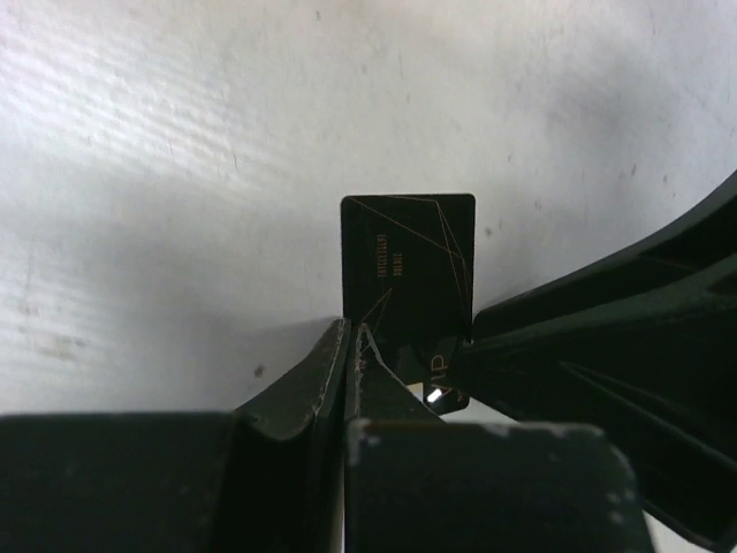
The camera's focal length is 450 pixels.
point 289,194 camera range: 5.4 in.
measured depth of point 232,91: 4.9 in.
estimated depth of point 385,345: 6.3 in.
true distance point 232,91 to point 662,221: 8.1 in.
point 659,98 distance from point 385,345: 6.7 in.
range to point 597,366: 4.8 in.
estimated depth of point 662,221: 8.6 in.
